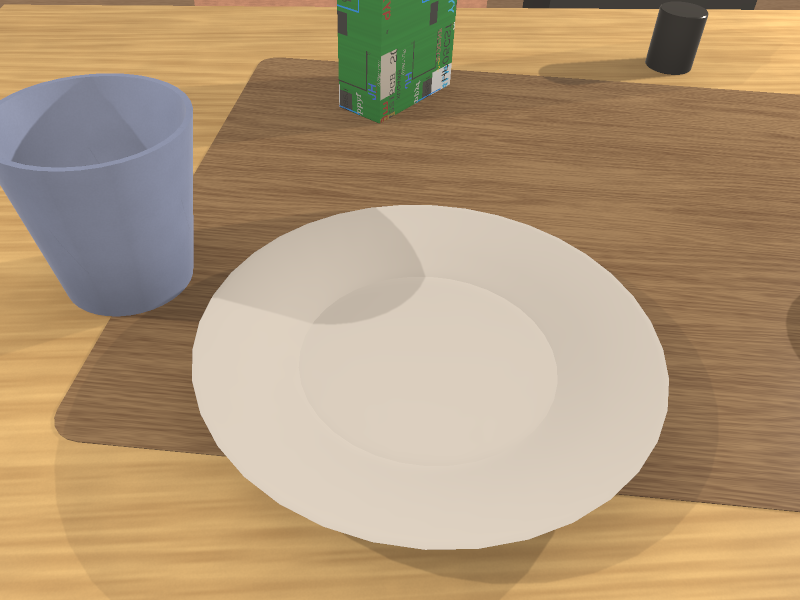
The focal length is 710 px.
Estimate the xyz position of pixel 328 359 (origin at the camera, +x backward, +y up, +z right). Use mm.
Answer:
(-324, -27, -33)

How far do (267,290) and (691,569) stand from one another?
216 mm

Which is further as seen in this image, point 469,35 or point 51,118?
point 469,35

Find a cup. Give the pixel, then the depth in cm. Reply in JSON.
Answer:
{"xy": [111, 207], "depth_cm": 29.6}

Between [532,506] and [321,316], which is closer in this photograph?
[532,506]

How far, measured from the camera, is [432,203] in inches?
16.92

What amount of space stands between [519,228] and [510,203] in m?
0.06

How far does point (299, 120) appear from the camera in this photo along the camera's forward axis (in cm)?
50.2

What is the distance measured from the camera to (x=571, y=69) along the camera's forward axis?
1.921ft

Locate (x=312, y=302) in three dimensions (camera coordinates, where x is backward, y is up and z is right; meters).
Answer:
(-0.349, -0.001, -0.043)

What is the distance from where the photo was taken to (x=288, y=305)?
13.50 inches

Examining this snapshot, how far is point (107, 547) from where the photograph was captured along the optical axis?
25.7 cm

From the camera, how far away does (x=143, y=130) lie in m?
0.35

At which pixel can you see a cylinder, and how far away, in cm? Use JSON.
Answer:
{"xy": [676, 37], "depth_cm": 56.5}

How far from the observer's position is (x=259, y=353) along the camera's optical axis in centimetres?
31.7

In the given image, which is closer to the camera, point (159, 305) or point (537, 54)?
point (159, 305)

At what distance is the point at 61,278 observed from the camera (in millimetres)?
335

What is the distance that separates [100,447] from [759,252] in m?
0.36

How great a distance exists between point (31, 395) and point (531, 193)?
0.972ft
